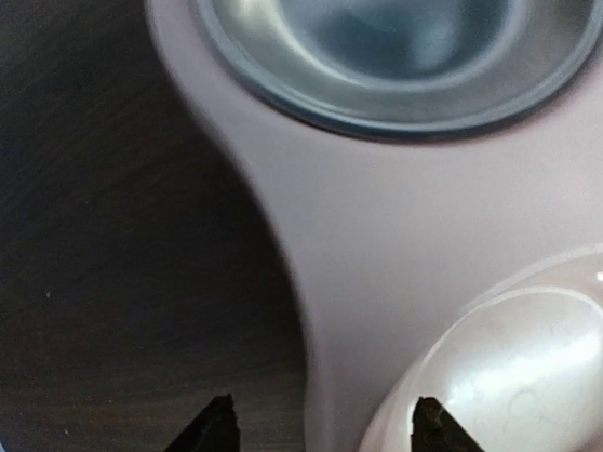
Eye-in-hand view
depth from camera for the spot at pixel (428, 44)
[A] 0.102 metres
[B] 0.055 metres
[A] 0.102 metres
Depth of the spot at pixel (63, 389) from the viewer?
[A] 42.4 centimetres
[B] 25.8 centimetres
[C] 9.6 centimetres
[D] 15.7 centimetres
[D] 15.7 centimetres
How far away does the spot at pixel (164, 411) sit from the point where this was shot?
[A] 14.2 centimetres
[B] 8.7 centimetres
[A] 14.2 centimetres
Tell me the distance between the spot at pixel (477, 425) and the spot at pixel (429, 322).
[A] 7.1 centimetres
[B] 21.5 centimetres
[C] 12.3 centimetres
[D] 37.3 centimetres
[A] 7.1 centimetres
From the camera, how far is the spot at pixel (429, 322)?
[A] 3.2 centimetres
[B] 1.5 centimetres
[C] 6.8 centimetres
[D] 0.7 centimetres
[C] 6.8 centimetres
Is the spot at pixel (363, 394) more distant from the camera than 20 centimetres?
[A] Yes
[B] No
[B] No
